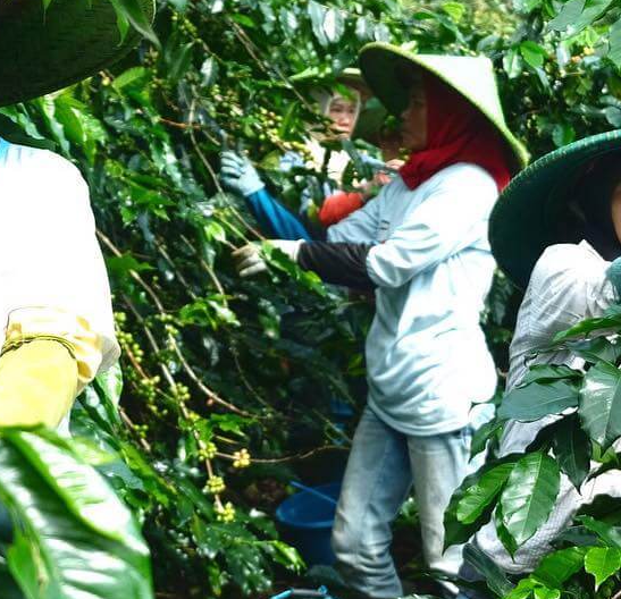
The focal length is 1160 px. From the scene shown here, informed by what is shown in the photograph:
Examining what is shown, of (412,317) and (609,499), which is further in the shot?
(412,317)

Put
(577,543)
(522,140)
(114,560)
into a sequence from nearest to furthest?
1. (114,560)
2. (577,543)
3. (522,140)

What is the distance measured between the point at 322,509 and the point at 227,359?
71 cm

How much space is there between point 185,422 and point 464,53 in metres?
1.94

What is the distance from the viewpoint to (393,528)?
15.9 ft

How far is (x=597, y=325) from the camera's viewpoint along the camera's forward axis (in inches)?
68.3

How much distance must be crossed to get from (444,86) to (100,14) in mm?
2085

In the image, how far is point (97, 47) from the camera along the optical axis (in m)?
1.91

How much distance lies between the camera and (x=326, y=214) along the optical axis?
4.44 m

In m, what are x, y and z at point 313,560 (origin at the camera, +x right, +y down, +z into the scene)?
(0.01, 0.97, 4.33)

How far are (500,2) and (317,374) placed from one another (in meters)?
11.8

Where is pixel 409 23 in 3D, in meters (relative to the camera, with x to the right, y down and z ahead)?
(0.39, -1.10, 4.56)

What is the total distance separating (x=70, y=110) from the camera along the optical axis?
8.66 feet

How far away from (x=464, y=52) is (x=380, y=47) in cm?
72

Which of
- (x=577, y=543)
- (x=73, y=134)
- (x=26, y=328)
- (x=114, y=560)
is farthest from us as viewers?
(x=73, y=134)

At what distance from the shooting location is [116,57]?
1983 millimetres

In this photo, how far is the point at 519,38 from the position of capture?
4381 mm

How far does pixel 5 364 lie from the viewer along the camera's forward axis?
1383 millimetres

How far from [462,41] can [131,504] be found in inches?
99.6

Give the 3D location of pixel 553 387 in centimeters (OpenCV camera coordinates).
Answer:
(36, 13, 173)

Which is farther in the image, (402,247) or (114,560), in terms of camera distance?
(402,247)

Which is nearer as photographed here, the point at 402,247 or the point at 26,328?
the point at 26,328

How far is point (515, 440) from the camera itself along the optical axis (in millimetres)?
2508
